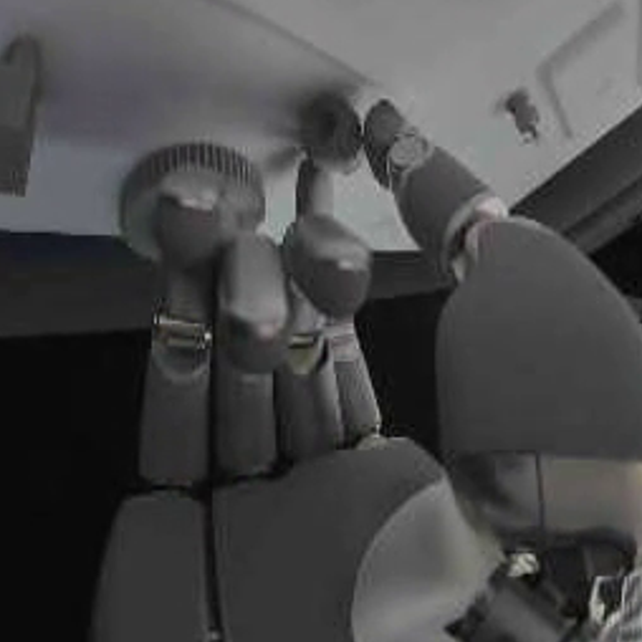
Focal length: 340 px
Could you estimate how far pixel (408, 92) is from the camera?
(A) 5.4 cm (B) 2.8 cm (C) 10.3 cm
C
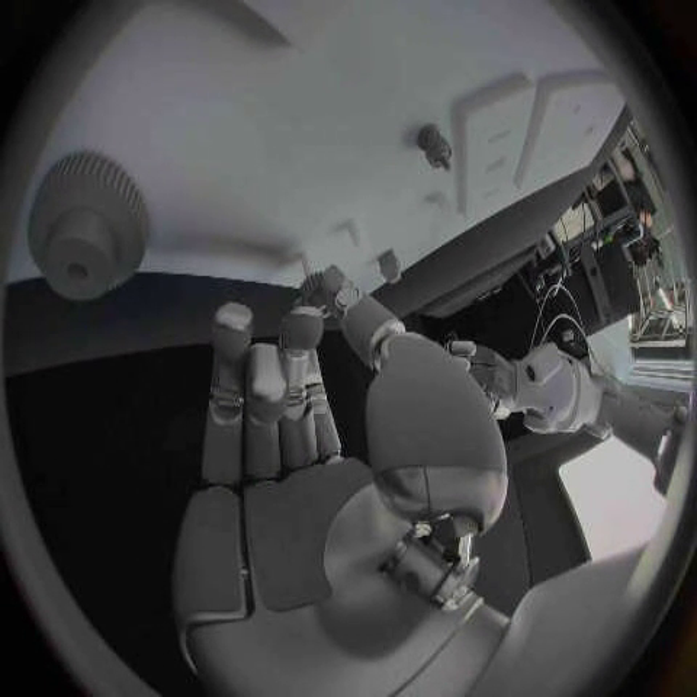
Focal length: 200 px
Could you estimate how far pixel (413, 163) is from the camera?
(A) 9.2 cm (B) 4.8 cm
A
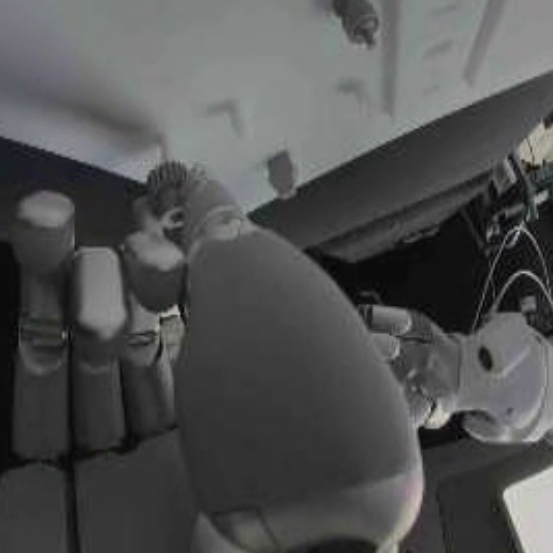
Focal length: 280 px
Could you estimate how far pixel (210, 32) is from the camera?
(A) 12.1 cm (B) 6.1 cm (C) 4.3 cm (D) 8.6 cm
D
